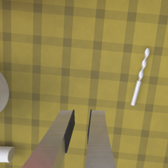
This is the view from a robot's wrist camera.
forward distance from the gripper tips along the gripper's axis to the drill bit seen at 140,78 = 7.0 cm
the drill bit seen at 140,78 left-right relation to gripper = right
